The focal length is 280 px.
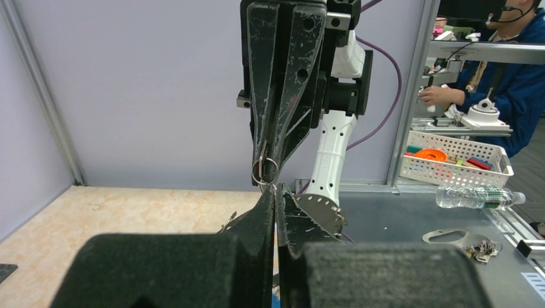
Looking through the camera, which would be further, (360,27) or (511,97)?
(511,97)

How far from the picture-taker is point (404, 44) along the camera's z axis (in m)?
0.687

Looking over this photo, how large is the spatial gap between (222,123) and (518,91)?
1.260 m

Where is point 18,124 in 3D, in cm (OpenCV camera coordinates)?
(-68.0, -7.9, 72.4)

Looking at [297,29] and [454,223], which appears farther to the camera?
[454,223]

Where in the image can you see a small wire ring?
(265, 170)

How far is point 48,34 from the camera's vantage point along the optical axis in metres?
0.719

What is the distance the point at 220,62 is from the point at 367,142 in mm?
476

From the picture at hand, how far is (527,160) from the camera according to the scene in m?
2.239

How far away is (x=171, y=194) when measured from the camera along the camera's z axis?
0.831 meters

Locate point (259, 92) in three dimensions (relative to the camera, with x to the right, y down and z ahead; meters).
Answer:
(-0.012, -0.043, 0.193)

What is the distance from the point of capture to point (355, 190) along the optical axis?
2.758 feet

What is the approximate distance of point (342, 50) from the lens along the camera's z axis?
1.332ft

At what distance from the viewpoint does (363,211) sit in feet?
2.484

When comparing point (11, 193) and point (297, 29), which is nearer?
point (297, 29)

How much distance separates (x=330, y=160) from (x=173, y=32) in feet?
1.696

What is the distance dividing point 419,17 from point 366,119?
0.277 meters

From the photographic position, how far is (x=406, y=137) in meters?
0.791
